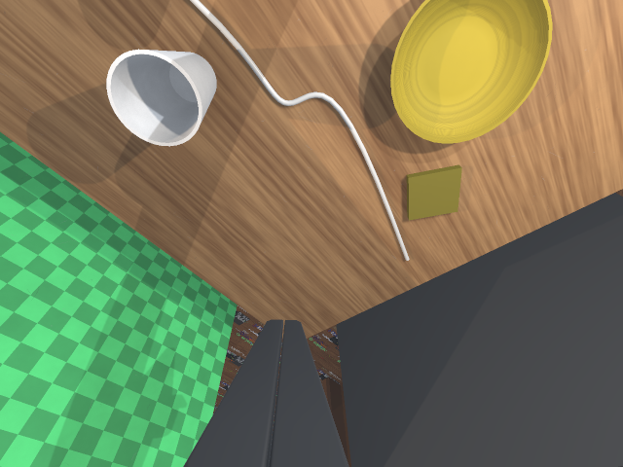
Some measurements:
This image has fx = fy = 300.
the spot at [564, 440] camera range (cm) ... 44.7
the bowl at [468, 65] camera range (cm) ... 32.5
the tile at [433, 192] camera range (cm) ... 40.9
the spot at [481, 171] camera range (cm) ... 40.3
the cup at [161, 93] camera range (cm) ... 30.8
